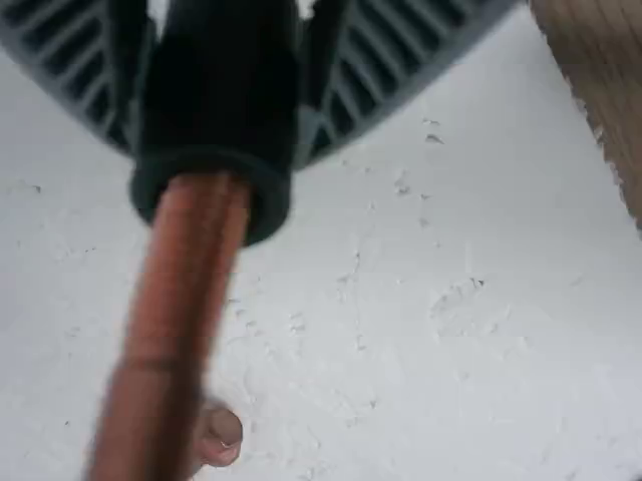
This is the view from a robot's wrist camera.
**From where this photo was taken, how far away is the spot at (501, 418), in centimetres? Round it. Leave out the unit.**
22

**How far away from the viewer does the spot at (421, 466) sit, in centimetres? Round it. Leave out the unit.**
21

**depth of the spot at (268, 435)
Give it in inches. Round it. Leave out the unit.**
9

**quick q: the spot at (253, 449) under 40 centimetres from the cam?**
yes

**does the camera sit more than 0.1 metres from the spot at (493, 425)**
yes

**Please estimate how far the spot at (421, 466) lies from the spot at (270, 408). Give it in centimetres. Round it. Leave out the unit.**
8

